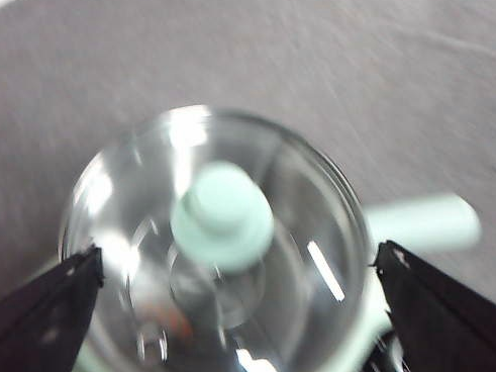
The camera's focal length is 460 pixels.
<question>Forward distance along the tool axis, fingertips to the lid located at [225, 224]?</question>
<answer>Estimated 2.9in.</answer>
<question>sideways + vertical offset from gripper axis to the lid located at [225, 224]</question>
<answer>Move 0.3in left and 1.3in down.</answer>
